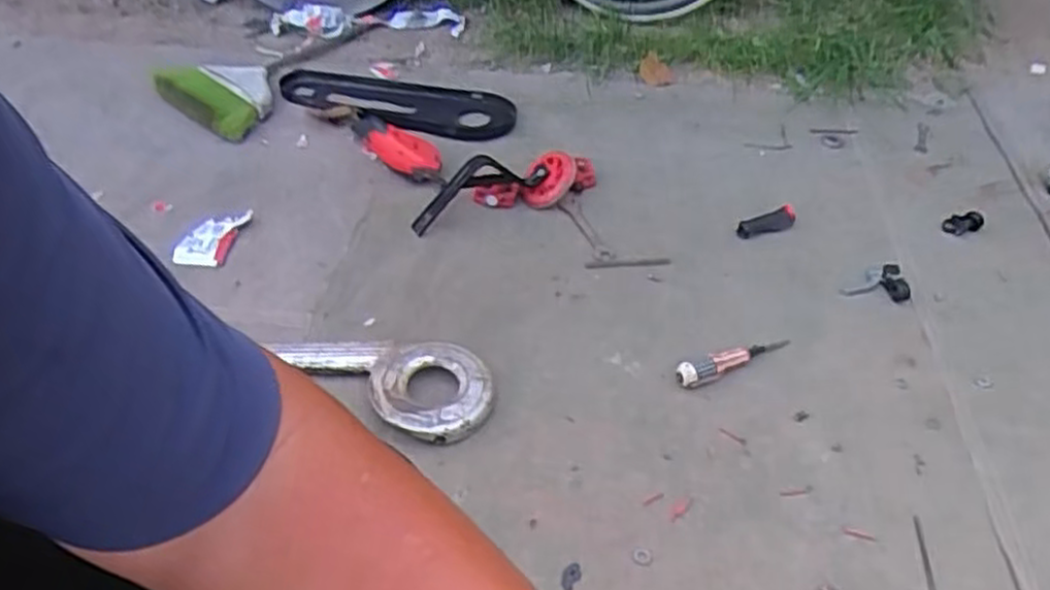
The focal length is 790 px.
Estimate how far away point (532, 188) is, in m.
1.29
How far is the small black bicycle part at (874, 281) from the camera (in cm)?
118.9
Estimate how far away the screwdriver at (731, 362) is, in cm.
105.3
